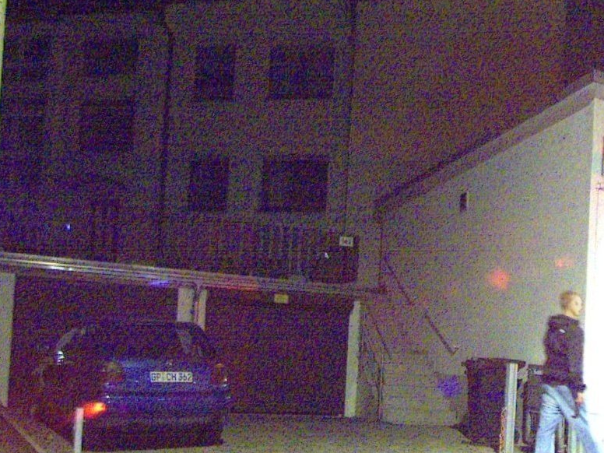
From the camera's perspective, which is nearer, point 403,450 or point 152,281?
point 403,450

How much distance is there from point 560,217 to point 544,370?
274 cm

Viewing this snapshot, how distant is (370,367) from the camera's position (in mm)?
12710

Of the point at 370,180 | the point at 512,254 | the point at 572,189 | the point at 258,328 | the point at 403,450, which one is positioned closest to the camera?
the point at 403,450

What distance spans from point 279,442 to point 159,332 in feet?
6.09

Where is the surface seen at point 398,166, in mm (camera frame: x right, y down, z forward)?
(2203, -1279, 17593)

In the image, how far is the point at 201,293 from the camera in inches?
511

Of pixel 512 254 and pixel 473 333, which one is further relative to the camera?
pixel 473 333

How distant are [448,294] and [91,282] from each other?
584cm

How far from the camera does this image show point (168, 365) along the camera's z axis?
8.13 m

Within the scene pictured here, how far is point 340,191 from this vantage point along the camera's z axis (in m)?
18.4

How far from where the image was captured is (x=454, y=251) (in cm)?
1261

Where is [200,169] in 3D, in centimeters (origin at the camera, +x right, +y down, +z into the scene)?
(-294, -156, 2285)

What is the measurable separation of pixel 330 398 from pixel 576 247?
587cm

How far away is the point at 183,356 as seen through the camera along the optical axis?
8.23m

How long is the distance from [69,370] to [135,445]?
1044mm

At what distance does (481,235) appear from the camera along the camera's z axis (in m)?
11.6

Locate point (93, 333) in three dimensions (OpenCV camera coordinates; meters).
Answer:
(-2.14, 1.07, 7.92)

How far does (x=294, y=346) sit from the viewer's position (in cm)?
1336

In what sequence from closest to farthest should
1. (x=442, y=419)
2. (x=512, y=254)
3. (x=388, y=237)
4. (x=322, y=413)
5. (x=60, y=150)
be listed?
(x=512, y=254), (x=442, y=419), (x=322, y=413), (x=388, y=237), (x=60, y=150)

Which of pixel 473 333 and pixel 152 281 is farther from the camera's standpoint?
pixel 152 281

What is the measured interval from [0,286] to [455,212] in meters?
7.30

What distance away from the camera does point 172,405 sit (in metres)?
8.04
